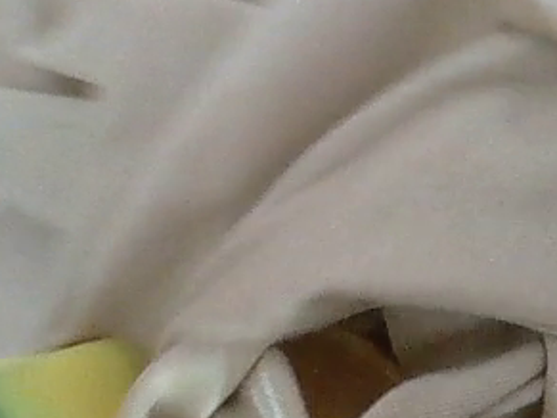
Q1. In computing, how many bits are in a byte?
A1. Eight bits

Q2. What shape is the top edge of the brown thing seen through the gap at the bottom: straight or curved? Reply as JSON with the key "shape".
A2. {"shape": "curved"}

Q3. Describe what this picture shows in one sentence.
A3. A pale, wrinkled piece of fabric fills most of the view, with something yellow-green at the bottom left and a brown surface showing through a gap at the bottom.

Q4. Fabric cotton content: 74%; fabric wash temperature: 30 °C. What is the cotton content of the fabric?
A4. The fabric's cotton content is 74%.

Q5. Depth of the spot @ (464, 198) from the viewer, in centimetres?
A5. 13.8

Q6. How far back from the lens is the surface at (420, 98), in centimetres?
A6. 14.7

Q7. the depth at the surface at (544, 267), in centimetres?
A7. 13.3

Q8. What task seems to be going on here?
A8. Handling or folding cloth

